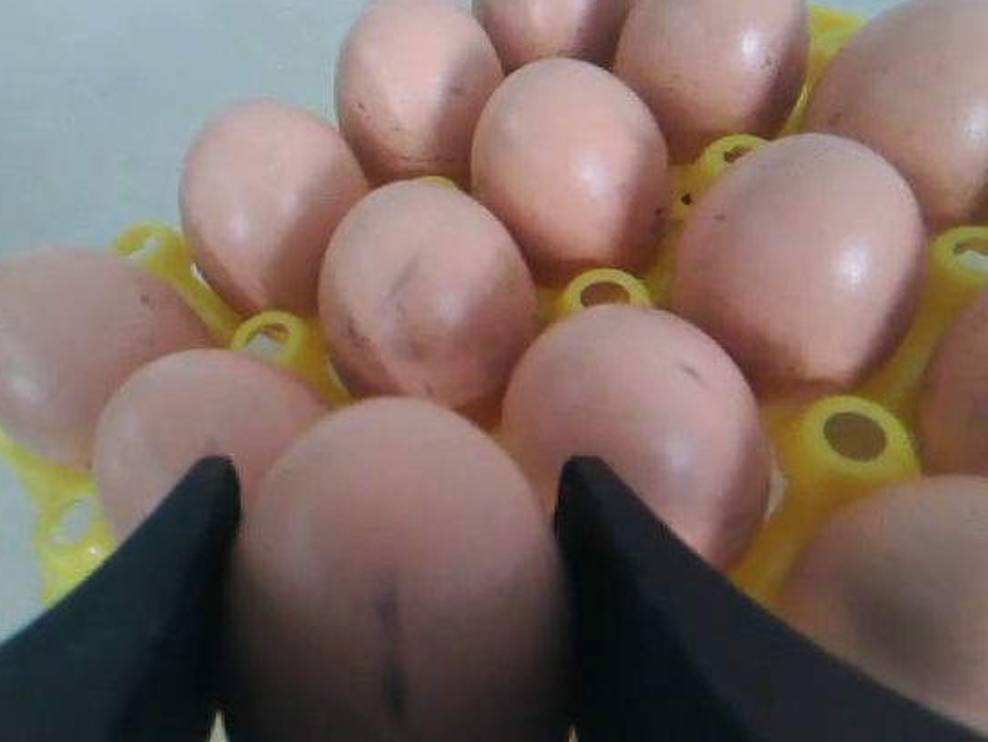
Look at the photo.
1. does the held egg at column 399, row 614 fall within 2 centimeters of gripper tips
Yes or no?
no
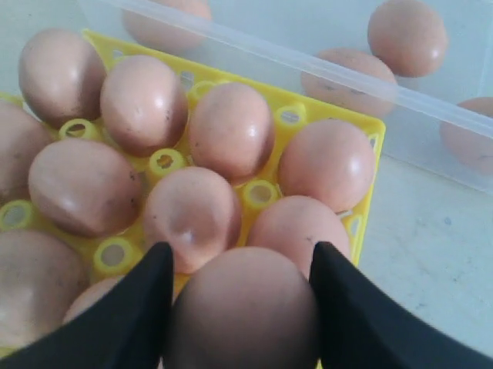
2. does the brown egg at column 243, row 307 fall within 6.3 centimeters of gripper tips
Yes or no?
yes
